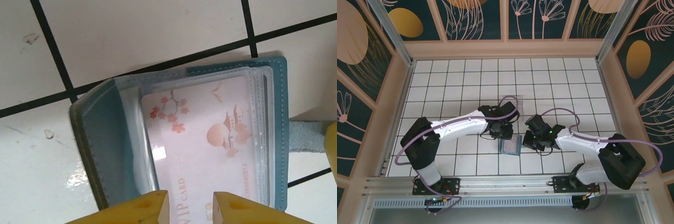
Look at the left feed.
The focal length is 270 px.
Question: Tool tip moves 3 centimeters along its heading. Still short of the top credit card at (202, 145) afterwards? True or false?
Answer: True.

